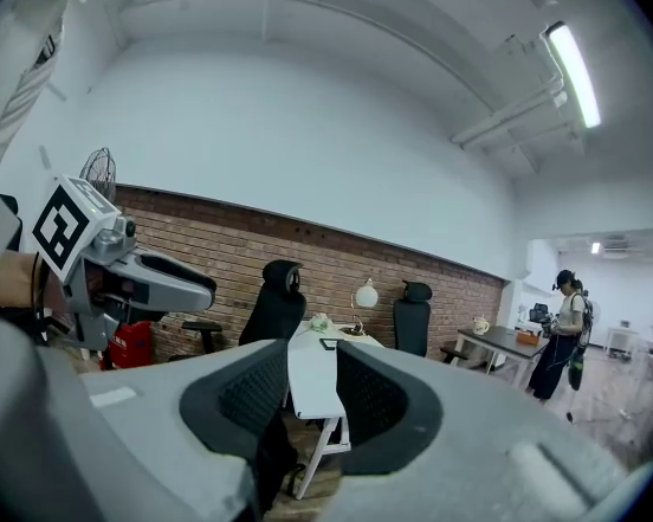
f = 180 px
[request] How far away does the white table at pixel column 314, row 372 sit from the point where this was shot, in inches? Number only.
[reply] 25.7
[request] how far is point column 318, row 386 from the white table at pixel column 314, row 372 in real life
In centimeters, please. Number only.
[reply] 8.5
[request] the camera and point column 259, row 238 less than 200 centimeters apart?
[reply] Yes.
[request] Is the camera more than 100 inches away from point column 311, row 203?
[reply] No.
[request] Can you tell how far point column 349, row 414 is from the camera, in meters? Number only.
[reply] 0.092
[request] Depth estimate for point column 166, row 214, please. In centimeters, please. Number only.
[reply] 93.3
